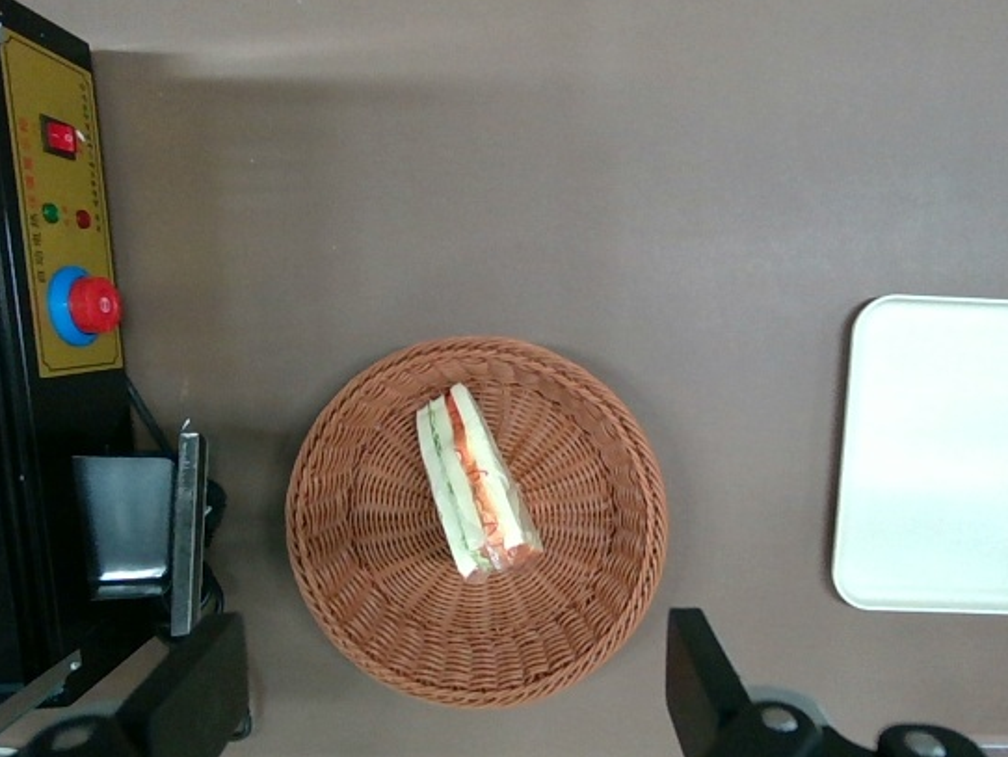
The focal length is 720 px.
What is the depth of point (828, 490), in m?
0.610
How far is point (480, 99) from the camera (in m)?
0.578
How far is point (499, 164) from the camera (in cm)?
58.3
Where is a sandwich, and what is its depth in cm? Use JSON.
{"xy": [473, 482], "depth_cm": 51.2}
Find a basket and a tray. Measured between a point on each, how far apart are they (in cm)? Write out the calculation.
Basket: pixel (586, 612), depth ~ 59.2 cm
Tray: pixel (995, 464), depth ~ 60.6 cm
Offset in the image plane ~ 36.7 cm
Depth offset = 60.6 - 59.2 = 1.4 cm
Total distance = sqrt(offset in the image plane**2 + depth offset**2) = sqrt(36.7**2 + 1.4**2) = 36.7 cm
